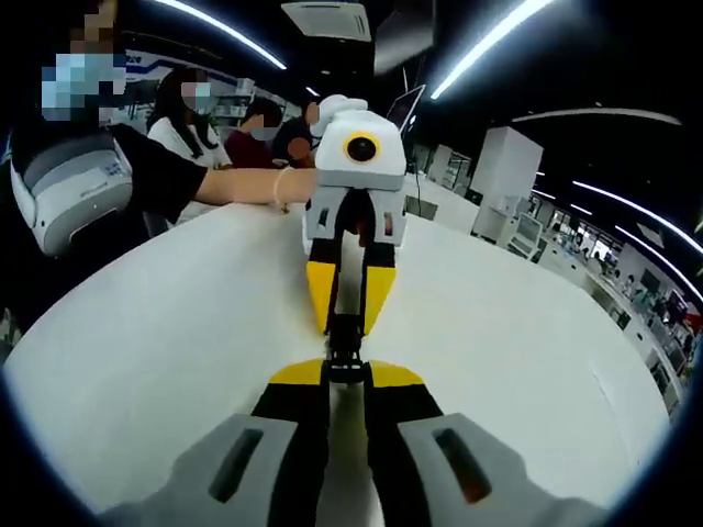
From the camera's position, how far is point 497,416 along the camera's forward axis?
11.1 cm

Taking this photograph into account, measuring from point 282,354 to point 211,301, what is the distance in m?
0.071

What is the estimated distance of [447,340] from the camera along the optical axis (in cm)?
17.8

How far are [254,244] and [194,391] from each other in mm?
177

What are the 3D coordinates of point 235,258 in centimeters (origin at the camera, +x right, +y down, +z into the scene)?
(-11.3, -0.4, 20.9)

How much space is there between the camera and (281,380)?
0.293 feet

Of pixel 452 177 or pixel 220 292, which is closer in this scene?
pixel 220 292

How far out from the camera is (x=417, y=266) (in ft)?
0.996

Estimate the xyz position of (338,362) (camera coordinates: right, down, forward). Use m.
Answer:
(-0.006, 0.054, 0.117)

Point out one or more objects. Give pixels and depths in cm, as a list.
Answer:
- buckle [345, 346]: 13.6 cm

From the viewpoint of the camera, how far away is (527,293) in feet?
1.071

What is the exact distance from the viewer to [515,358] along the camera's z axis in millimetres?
168

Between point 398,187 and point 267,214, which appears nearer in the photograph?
point 398,187

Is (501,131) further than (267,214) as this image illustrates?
Yes

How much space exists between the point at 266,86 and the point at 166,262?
580.5 cm

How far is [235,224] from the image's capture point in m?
0.271

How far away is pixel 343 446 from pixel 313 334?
0.273 feet

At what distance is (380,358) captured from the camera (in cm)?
14.9
